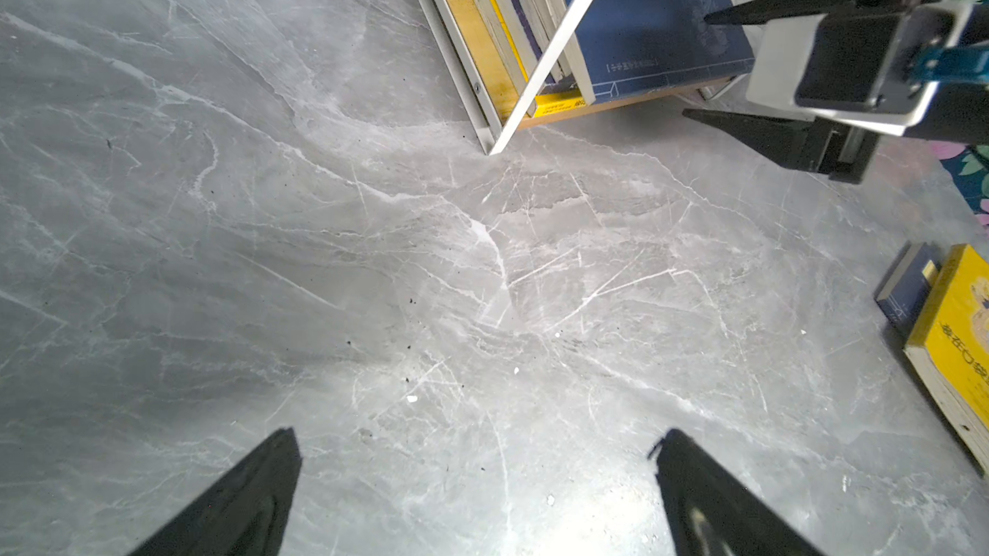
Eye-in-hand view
I need to point straight at the navy book at pixel <642, 46>. How much left/right, how much up/down?
=> Right 11.3 cm; up 8.7 cm
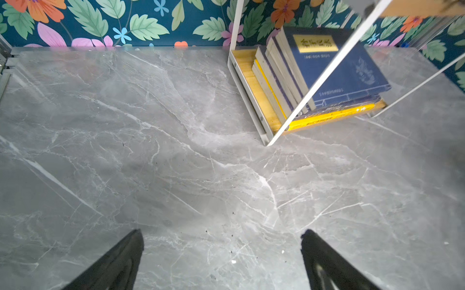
I need to point straight at the yellow title label at pixel <310, 43>. How much left/right, how much up/down?
=> Right 14.6 cm; up 11.0 cm
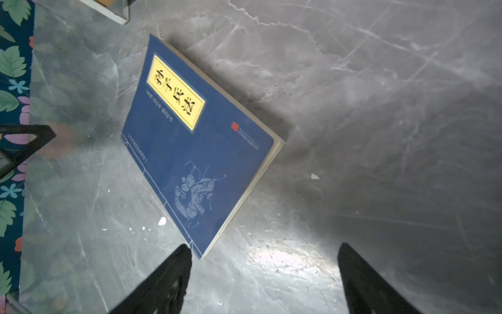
I need to point straight at the yellow title label at pixel <180, 97>. How much left/right, how much up/down?
=> Left 8.0 cm; up 5.3 cm
